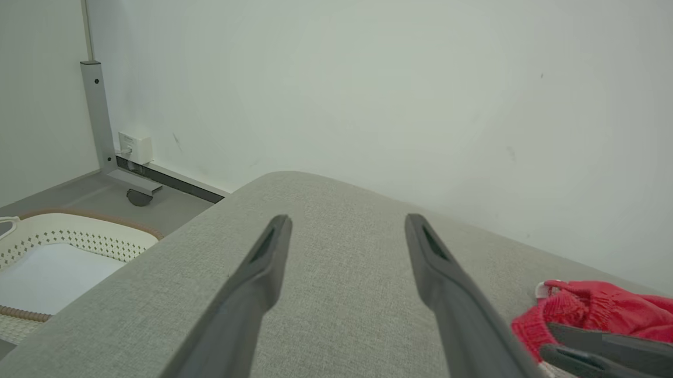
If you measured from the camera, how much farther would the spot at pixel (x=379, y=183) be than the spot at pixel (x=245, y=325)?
about 0.674 m
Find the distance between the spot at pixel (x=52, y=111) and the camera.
about 0.651 m
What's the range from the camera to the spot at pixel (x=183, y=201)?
about 0.906 m
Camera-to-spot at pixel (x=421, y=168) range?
about 0.697 m
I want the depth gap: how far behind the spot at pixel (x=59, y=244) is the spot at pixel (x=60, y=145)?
about 0.116 m
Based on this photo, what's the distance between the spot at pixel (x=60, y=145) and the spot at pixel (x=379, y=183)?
about 0.806 m
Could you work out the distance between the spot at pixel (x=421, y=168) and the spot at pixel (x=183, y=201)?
about 0.723 m
